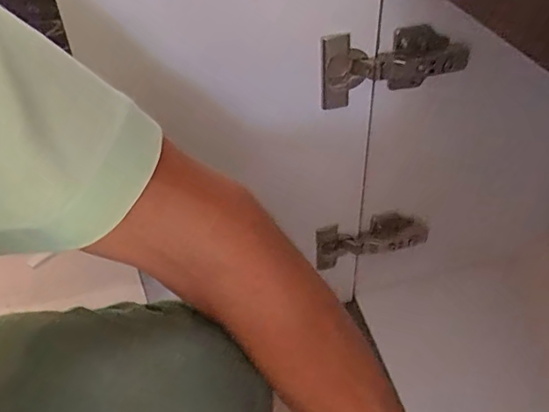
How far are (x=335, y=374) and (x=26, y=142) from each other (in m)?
0.18

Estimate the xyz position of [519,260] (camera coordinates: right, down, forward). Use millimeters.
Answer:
(300, 67, 625)

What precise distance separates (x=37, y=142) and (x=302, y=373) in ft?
0.54

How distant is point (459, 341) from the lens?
0.58 meters

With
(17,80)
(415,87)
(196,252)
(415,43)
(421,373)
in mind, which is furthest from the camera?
(421,373)

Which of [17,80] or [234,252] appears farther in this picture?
[234,252]

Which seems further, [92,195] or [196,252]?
[196,252]

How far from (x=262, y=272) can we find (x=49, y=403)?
0.11m

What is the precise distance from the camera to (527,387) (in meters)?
0.54

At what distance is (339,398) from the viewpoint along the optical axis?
10.25 inches

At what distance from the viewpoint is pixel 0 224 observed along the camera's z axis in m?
0.21

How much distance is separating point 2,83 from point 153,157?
0.07 m

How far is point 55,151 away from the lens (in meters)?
0.21

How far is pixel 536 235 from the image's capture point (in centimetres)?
63.3

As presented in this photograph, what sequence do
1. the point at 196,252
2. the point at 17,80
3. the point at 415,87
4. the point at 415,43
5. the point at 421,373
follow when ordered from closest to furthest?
the point at 17,80
the point at 196,252
the point at 415,43
the point at 415,87
the point at 421,373

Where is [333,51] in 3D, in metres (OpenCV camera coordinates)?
(0.048, -0.126, 0.417)

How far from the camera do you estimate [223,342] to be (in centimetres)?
27.0

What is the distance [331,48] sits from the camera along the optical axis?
41.4cm

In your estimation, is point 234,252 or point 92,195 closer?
point 92,195

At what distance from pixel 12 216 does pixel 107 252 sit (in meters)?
0.05

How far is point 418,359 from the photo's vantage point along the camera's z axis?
1.844 ft

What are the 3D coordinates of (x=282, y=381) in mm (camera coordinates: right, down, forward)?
(4, 90, 262)

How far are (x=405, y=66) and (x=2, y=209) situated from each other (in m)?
0.34
